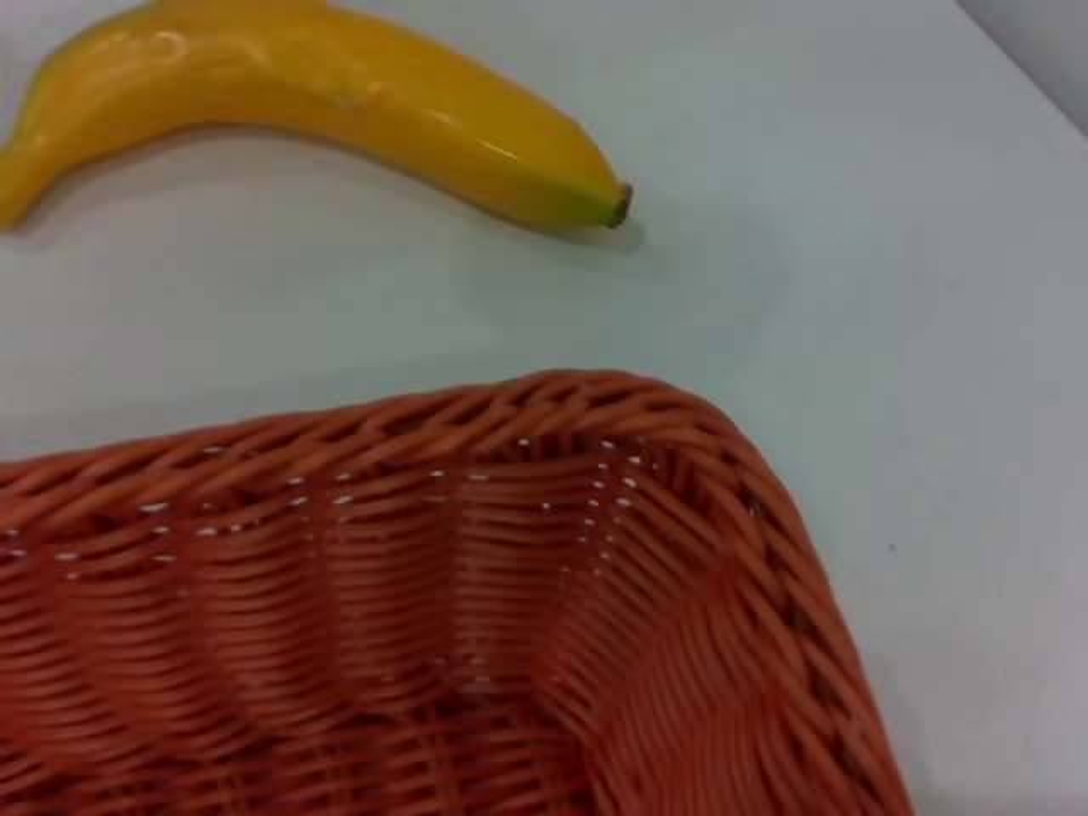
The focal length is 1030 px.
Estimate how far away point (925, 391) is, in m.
0.301
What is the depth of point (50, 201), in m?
0.306
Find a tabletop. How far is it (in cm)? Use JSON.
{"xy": [818, 274], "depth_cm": 31.9}
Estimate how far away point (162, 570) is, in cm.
18.7
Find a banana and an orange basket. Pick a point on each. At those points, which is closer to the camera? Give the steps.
Banana: pixel (325, 94), depth ≈ 29.9 cm
Orange basket: pixel (510, 645), depth ≈ 22.6 cm
Depths: 22.6 < 29.9
Closer to the camera: orange basket
